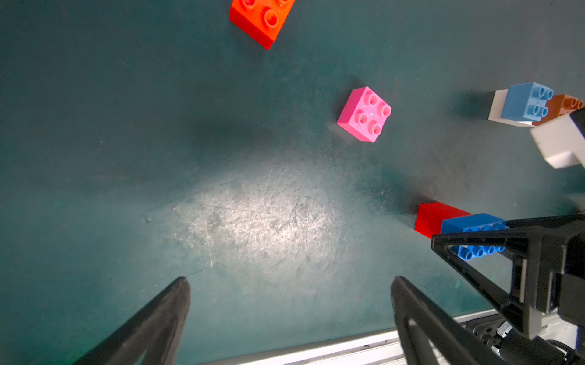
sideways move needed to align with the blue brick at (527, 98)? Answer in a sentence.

Taken left-right from the claw, the blue brick at (527, 98) is located 23.8 cm to the right.

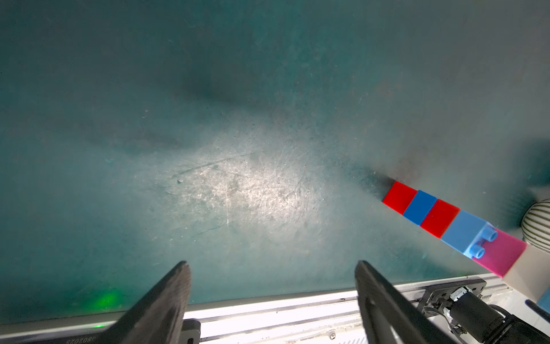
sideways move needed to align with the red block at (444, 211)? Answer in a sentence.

Taken left-right from the claw, the red block at (444, 211) is located 15.9 cm to the right.

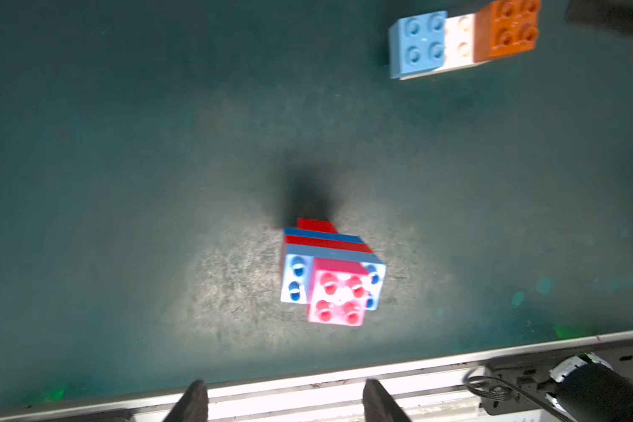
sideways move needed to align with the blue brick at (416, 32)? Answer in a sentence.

Taken left-right from the claw, the blue brick at (416, 32) is located 9.1 cm to the right.

